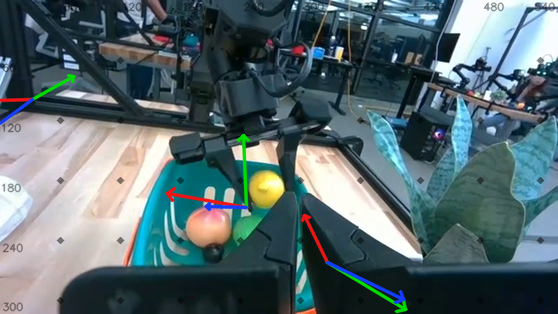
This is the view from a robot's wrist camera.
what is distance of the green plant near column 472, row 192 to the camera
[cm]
22.9 cm or so.
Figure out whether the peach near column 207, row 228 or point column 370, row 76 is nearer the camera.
The peach near column 207, row 228.
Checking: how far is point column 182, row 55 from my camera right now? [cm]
Approximately 160.3 cm.
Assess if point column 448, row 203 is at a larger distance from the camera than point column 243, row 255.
Yes
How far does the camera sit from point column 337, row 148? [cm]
Approximately 91.7 cm.
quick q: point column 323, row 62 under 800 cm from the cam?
Yes
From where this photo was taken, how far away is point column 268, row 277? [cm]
About 3.6 cm.
